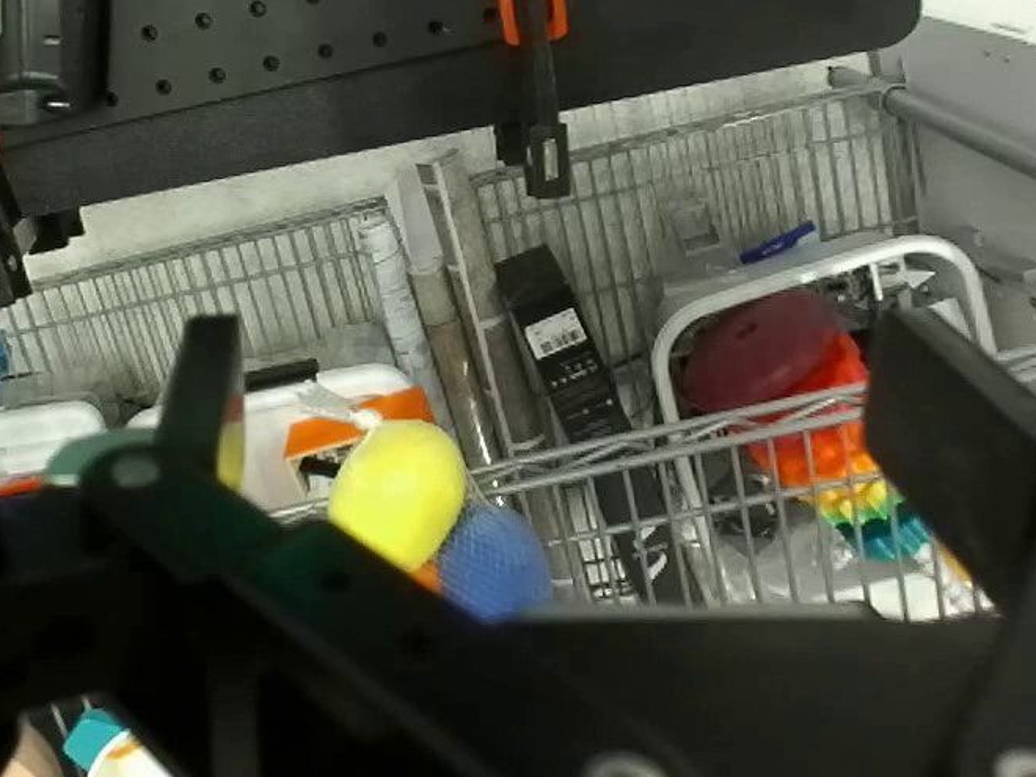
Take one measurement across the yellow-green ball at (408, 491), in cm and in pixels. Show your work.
Real size ≈ 6.3 cm
Opposite edges: (350, 455), (456, 521)
Size in pixels = √((456 − 350)² + (521 − 455)²) = 125 px
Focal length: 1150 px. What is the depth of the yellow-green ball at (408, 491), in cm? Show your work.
Distance from the camera = focal length × real size ÷ size in pixels = 1150 × 6.3 ÷ 125 = 58.0 cm
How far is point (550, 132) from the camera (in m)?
0.505
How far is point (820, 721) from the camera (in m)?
0.082
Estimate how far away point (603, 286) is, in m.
1.253
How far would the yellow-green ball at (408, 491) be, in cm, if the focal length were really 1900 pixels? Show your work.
Distance from the camera = focal length × real size ÷ size in pixels = 1900 × 6.3 ÷ 125 = 95.8 cm
